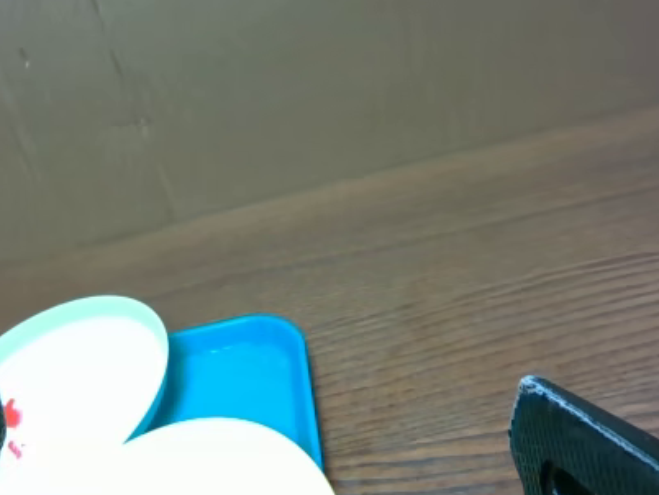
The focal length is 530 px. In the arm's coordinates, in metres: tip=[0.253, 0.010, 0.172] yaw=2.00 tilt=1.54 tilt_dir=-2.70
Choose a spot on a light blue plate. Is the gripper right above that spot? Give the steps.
Light blue plate: at (71, 367)
Spot straight below the gripper: below the image
Offset right in the image: about -0.203 m
Offset up in the image: about 0.250 m
Image right, in the arm's axes = (cos(yaw), sin(yaw)) = (cos(2.00), sin(2.00)) = (-0.416, 0.909)
Image up, in the arm's axes = (-sin(yaw), cos(yaw)) = (-0.909, -0.416)
Move = offset right * image right + offset up * image up = -0.203 * (-0.416, 0.909) + 0.250 * (-0.909, -0.416) = (-0.143, -0.289) m
New position = tip + move = (0.253, 0.010) + (-0.143, -0.289) = (0.110, -0.279) m
Length of the move = sqrt((-0.143)^2 + (-0.289)^2) = 0.322 m
Lined up (within 0.02 m)? 0.322 >= 0.02, so no
